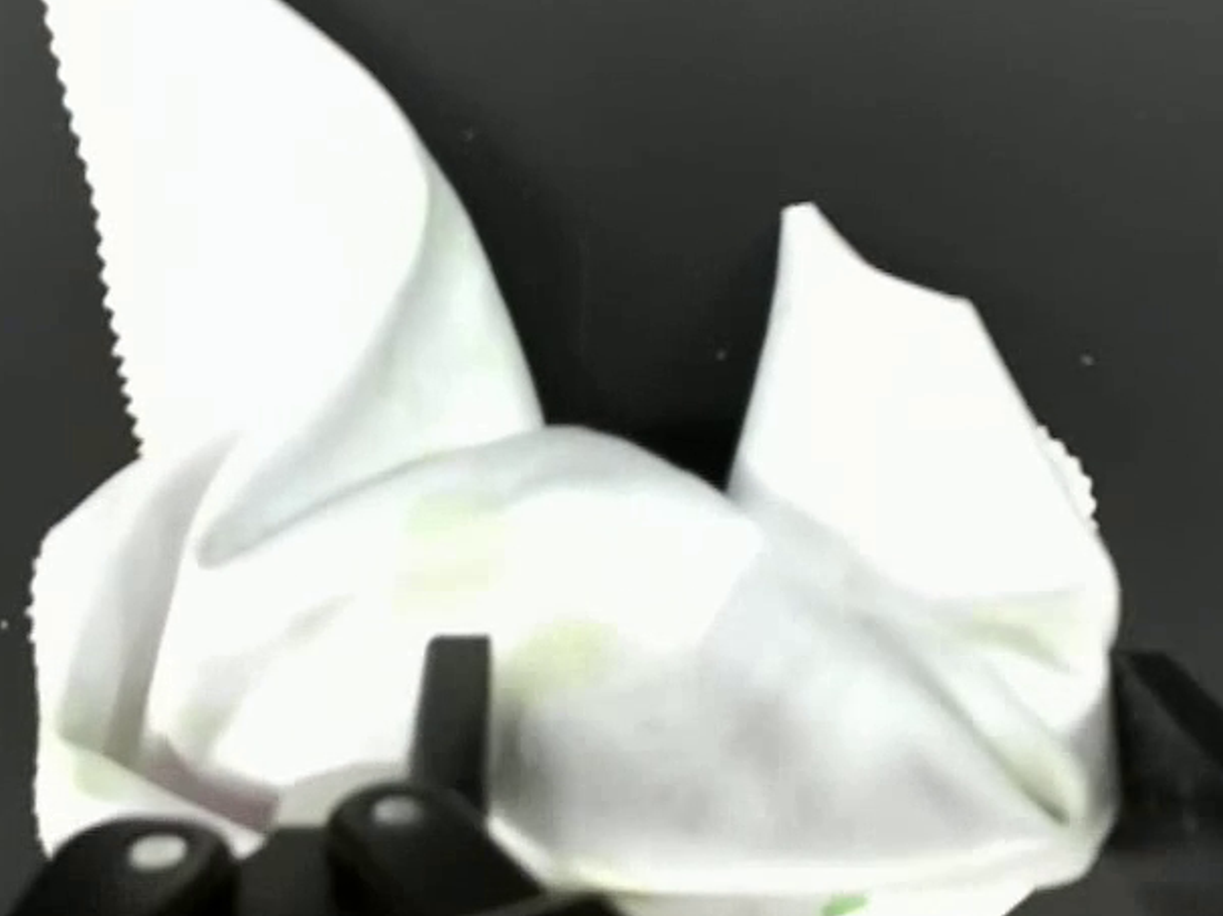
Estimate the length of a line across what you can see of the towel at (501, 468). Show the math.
Physical size ≈ 13.4 cm
Opposite edges: (120, 369), (1117, 630)
Size in the image = sqrt((1117 - 120)^2 + (630 - 369)^2) = 1031 px
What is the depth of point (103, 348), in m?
0.215
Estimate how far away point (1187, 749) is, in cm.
14.1
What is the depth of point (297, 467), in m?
0.176
